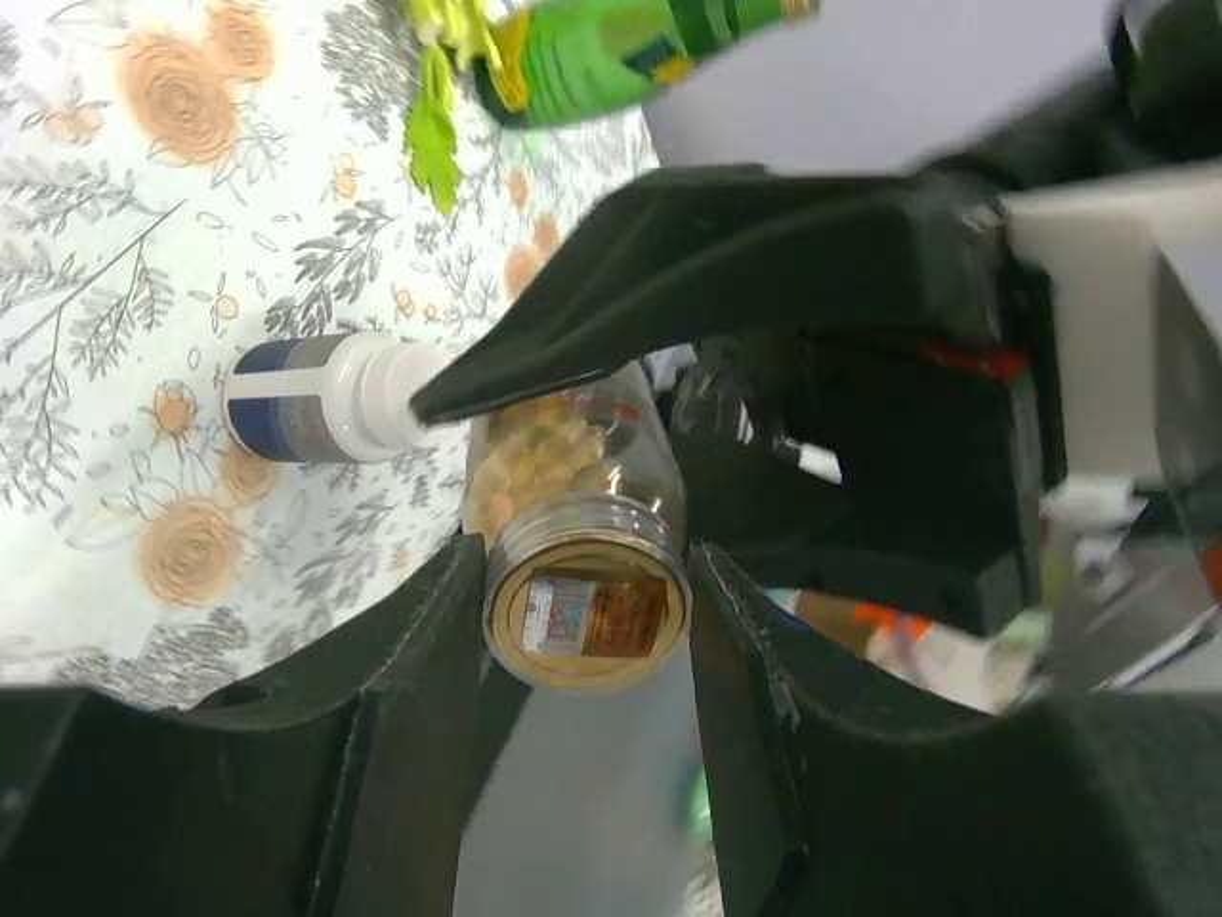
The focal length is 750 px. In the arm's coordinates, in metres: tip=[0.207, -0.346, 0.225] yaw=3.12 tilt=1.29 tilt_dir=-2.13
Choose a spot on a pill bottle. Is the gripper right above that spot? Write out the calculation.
Pill bottle: pixel (575, 501)
Where the gripper would land: (589, 555)
Offset right in the image ≈ -0.008 m
Offset up in the image ≈ 0.010 m
Image right, in the arm's axes = (cos(yaw), sin(yaw)) = (cos(3.12), sin(3.12)) = (-1.000, 0.022)
Image up, in the arm's axes = (-sin(yaw), cos(yaw)) = (-0.022, -1.000)
Move = offset right * image right + offset up * image up = -0.008 * (-1.000, 0.022) + 0.010 * (-0.022, -1.000) = (0.008, -0.010) m
Goal = tip + move = (0.207, -0.346) + (0.008, -0.010) = (0.215, -0.356) m
Distance to move = sqrt(0.008^2 + (-0.010)^2) = 0.013 m
Lined up (within 0.02 m)? 0.013 < 0.02, so yes
